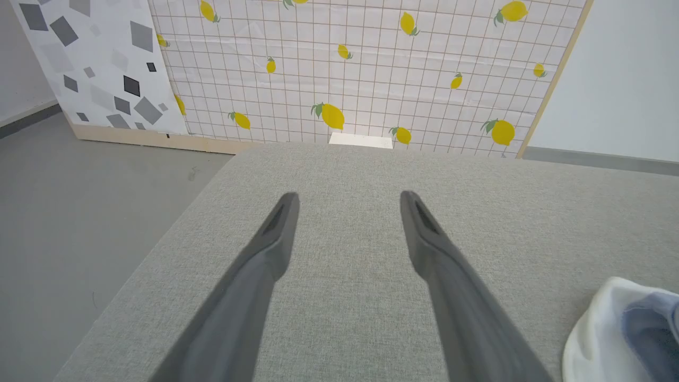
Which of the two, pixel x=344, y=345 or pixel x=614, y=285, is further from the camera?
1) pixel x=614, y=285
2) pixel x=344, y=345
1
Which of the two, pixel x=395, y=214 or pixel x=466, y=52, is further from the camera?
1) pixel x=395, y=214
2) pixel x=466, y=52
2
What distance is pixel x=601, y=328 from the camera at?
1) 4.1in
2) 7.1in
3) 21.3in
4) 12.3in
2
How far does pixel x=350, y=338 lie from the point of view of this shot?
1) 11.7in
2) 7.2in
2
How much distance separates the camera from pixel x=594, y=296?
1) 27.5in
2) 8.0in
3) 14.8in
2
